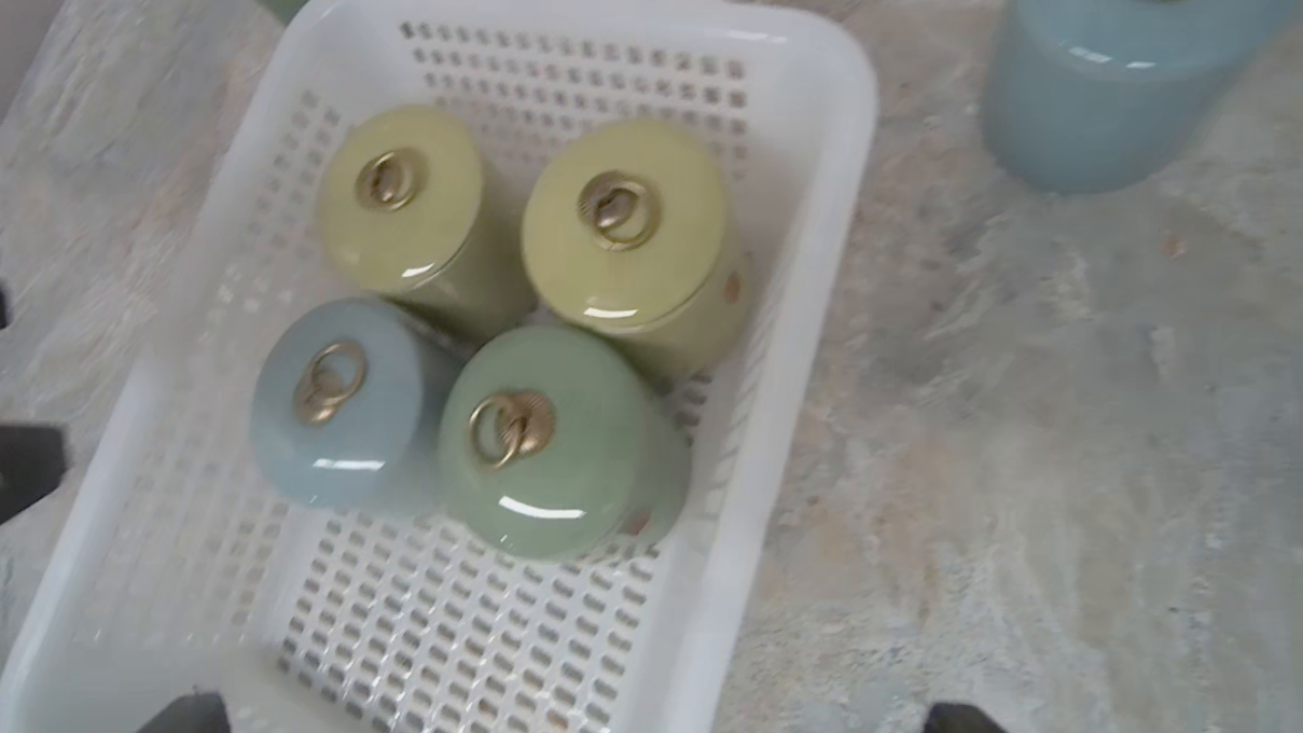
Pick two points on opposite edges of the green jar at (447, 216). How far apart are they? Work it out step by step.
Actual size ≈ 7.3 cm
Edges: (356, 283), (498, 180)
Apparent size = √((498 - 356)² + (283 - 180)²) = 175 px
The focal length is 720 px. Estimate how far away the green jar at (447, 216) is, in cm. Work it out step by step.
Depth = focal length × actual size / apparent size = 720 × 7.3 / 175 = 30.0 cm
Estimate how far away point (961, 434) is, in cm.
29.9
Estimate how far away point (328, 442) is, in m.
0.29
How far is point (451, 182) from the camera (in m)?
0.30
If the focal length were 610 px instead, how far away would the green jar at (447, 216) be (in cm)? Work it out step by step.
Depth = focal length × actual size / apparent size = 610 × 7.3 / 175 = 25.4 cm
